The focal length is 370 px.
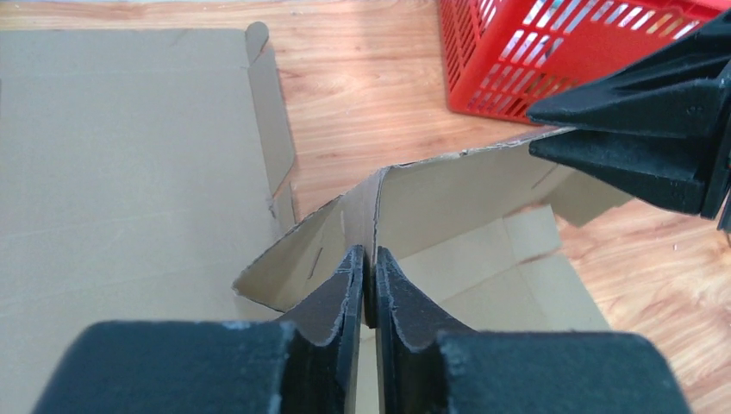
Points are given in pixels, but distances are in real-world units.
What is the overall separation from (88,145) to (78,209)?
0.072 meters

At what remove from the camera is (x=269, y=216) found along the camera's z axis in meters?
0.397

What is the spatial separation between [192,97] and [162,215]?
149mm

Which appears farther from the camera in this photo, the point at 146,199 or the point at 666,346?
the point at 666,346

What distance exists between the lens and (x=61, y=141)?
0.377 meters

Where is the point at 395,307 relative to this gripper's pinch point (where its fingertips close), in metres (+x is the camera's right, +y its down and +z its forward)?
(0.007, 0.006, -0.061)

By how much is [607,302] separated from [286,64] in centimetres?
50.2

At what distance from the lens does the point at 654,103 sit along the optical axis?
0.146 m

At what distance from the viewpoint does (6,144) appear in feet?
1.196

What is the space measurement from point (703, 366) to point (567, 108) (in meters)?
0.478

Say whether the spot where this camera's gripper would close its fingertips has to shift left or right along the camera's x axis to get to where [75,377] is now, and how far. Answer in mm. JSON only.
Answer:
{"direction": "left", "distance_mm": 23}

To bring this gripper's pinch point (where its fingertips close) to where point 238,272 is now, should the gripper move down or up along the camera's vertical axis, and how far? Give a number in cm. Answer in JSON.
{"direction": "down", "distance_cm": 4.4}

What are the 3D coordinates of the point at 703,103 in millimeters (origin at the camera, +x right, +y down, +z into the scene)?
(124, -40, 137)

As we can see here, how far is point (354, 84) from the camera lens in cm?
49.5

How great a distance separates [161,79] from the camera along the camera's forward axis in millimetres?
430

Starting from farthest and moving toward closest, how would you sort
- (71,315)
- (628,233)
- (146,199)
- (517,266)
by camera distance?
(628,233), (517,266), (146,199), (71,315)

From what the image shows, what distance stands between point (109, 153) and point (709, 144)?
47.5cm

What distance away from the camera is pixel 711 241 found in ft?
1.749

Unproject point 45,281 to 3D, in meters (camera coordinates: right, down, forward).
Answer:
(-0.291, 0.063, 0.328)

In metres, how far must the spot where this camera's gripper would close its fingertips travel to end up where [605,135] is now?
0.139

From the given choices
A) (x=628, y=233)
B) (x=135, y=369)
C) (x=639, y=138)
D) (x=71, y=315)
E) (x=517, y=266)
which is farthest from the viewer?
(x=628, y=233)

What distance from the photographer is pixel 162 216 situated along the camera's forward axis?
37.2 centimetres

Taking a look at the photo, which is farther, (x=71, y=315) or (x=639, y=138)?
(x=71, y=315)

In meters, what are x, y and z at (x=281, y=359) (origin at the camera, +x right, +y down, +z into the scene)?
(-0.009, 0.014, 0.035)

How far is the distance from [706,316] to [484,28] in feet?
1.527

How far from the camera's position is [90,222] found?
0.355 m
